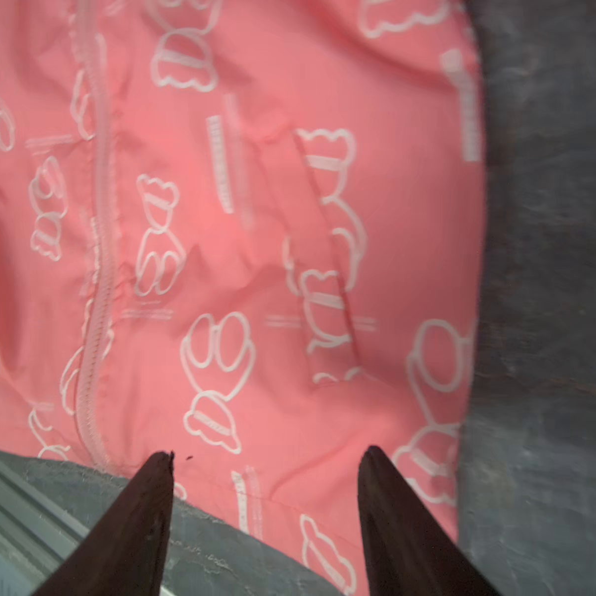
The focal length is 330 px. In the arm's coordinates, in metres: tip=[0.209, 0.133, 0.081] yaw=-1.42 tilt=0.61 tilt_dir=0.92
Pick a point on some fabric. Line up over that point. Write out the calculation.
Fabric: pixel (186, 263)
Going straight down, the gripper lands at: (316, 415)
Offset right in the image ≈ -0.074 m
Offset up in the image ≈ 0.061 m
Image right, in the arm's axes = (cos(yaw), sin(yaw)) = (cos(-1.42), sin(-1.42)) = (0.150, -0.989)
Image up, in the arm's axes = (-sin(yaw), cos(yaw)) = (0.989, 0.150)
Move = offset right · image right + offset up · image up = -0.074 · (0.150, -0.989) + 0.061 · (0.989, 0.150) = (0.049, 0.082) m
New position = tip + move = (0.209, 0.133) + (0.049, 0.082) = (0.258, 0.215) m
Length of the move = √(0.049² + 0.082²) = 0.096 m
Lined up before the move (within 0.02 m)? 0.096 ≥ 0.02, so no
